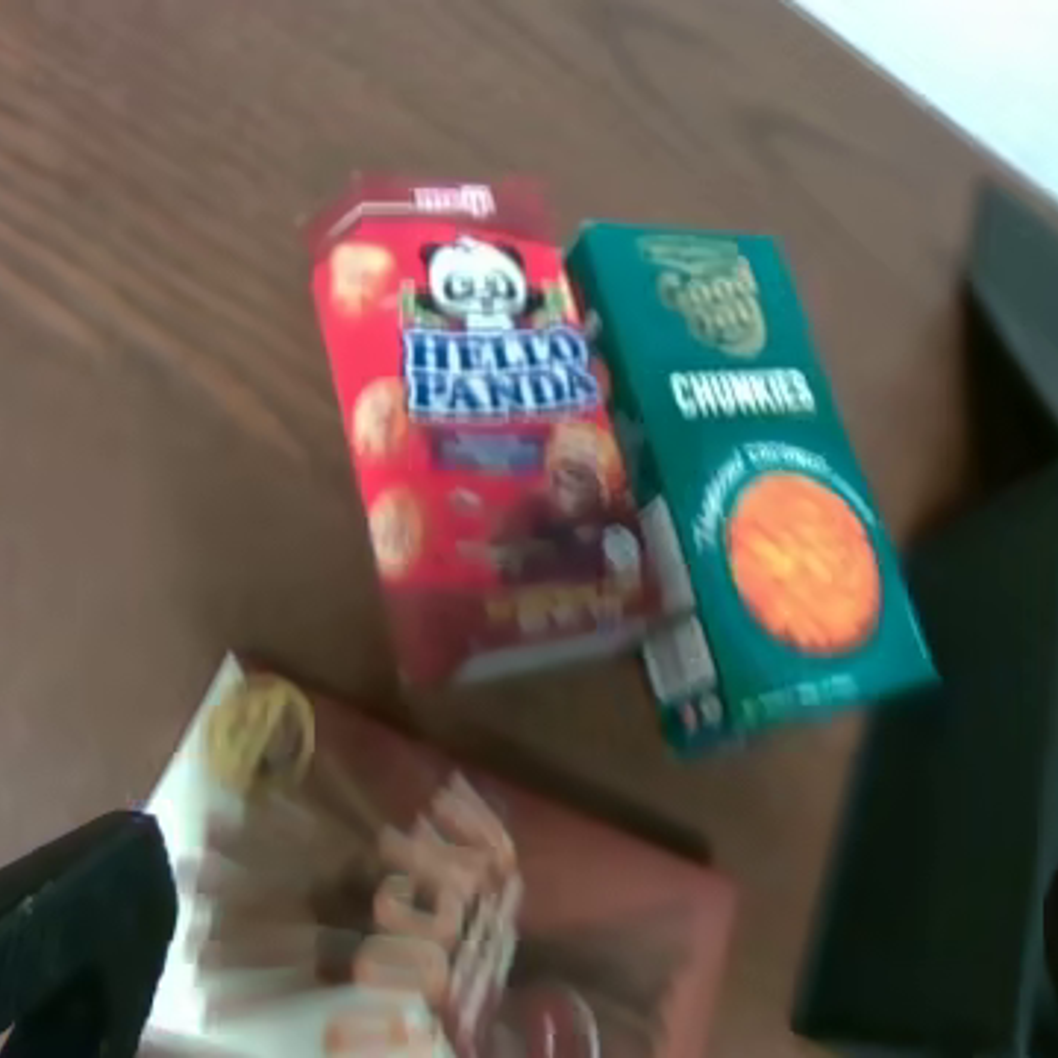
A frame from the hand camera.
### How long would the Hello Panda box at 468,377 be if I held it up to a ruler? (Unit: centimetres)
Around 14cm, longest side.

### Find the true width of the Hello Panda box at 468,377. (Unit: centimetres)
7cm wide.

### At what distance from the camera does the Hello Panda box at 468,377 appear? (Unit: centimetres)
26cm.

